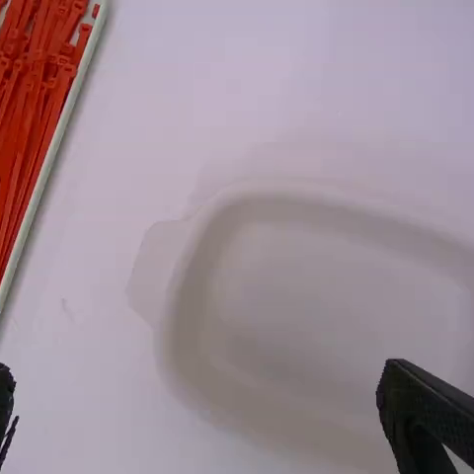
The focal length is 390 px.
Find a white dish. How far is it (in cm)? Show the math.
Position in the image: (278, 295)
Opposite edges: (287, 454), (361, 194)
Apparent span = √((361 - 287)² + (454 - 194)²) = 270 px
Actual span ≈ 15.6 cm
Depth = focal length × actual span / apparent span = 390 × 15.6 / 270 = 22.5 cm
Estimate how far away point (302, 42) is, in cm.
26.7
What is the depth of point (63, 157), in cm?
28.5
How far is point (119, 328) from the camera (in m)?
0.261
